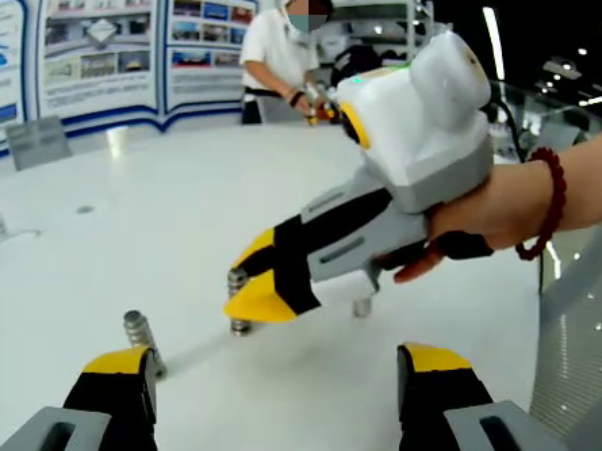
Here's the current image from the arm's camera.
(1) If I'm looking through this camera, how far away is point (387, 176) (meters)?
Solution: 0.131
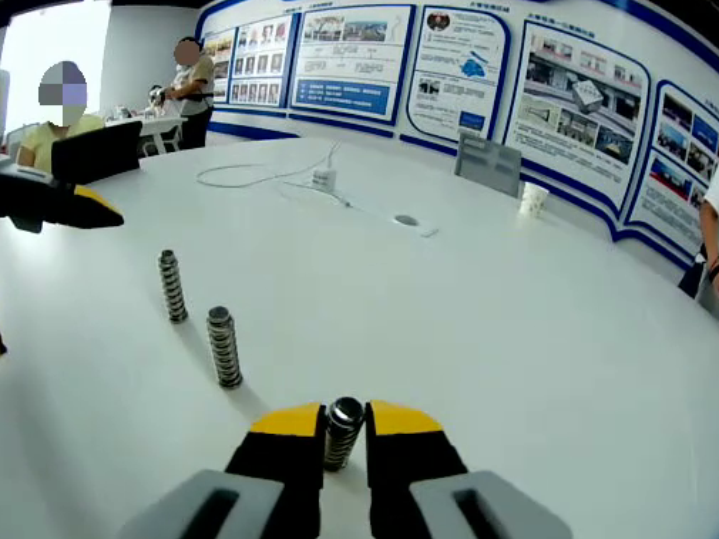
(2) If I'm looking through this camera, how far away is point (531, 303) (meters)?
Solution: 0.315
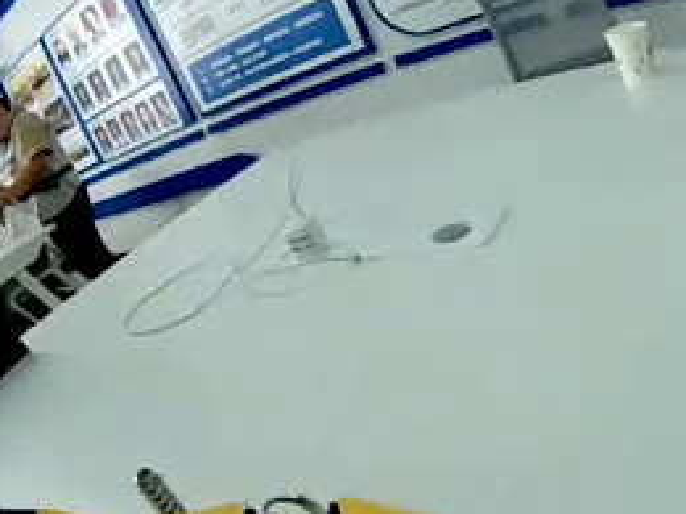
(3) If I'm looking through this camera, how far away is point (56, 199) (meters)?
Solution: 2.379
